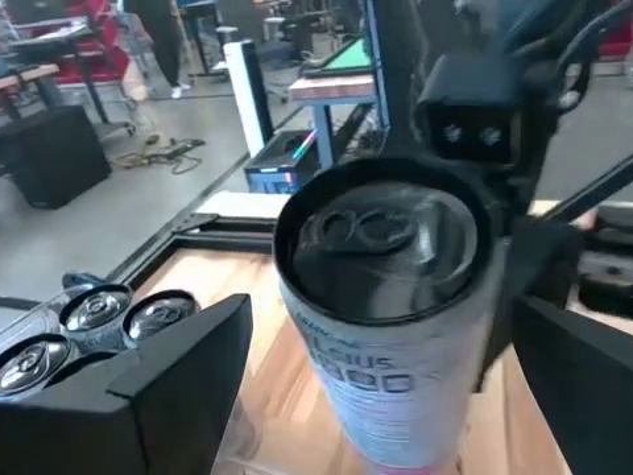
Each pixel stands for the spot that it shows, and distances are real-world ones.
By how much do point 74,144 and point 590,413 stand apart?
3697mm

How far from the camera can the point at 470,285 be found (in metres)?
0.092

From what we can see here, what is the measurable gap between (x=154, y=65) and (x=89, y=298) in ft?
13.562

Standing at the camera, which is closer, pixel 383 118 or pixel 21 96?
pixel 383 118

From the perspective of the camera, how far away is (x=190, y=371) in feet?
0.250

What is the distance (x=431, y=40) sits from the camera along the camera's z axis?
0.326 m

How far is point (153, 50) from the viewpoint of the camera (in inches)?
150.39

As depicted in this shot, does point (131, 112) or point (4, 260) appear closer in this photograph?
point (4, 260)

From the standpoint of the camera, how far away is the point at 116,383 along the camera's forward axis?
6.4 centimetres

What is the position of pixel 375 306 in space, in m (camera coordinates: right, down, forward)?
(0.013, 0.016, 0.096)

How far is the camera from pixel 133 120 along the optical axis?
166.00 inches

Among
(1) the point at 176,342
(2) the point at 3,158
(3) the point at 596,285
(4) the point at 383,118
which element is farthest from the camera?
(2) the point at 3,158

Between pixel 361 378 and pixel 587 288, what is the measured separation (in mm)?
158

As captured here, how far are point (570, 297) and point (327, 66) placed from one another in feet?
5.601

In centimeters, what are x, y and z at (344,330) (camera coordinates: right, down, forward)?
(0.7, 2.1, 9.8)

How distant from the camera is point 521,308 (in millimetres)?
98

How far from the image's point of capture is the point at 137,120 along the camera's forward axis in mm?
4245
